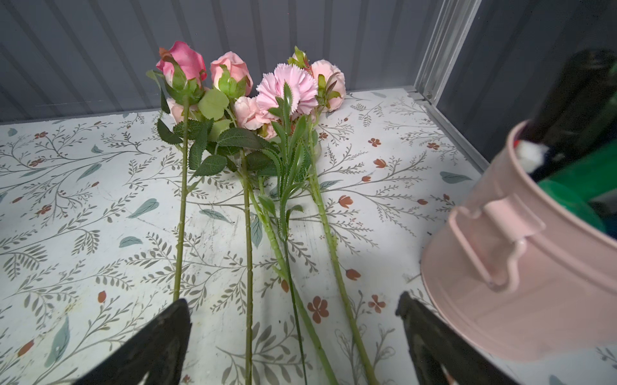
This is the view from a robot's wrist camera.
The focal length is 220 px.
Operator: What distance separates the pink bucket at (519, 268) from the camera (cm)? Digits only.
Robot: 10.6
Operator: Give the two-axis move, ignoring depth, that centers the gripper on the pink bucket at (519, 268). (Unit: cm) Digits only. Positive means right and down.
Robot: (10.7, -0.8)
